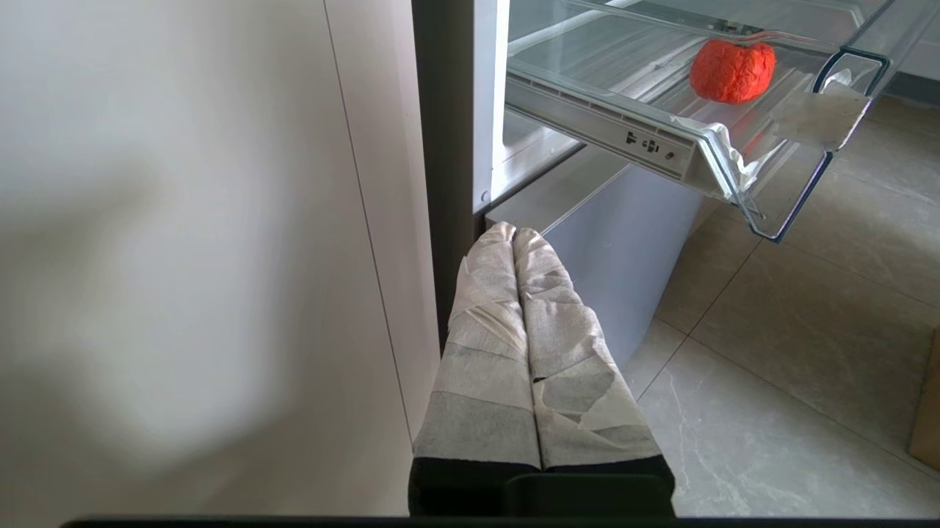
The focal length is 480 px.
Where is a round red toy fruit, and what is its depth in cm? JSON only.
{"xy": [732, 68], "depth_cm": 45.2}
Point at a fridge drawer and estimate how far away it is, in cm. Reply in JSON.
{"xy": [598, 59], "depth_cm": 54.6}
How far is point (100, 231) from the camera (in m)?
0.228
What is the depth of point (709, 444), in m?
1.097
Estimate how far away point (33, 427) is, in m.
0.248
